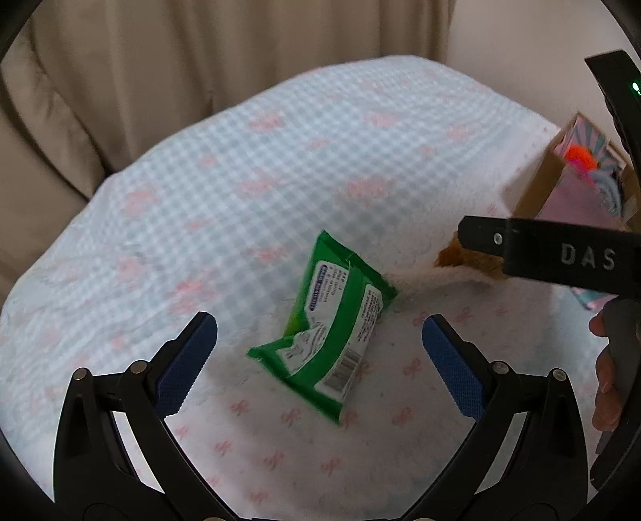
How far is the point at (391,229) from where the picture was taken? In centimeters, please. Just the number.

21

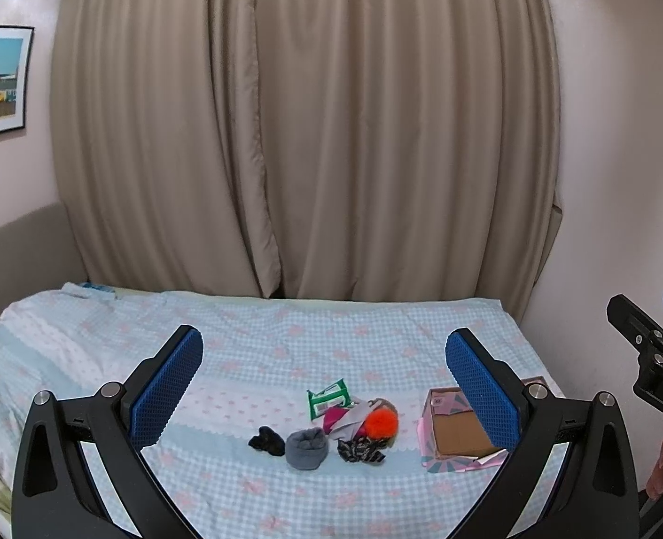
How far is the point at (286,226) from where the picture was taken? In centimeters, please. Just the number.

100

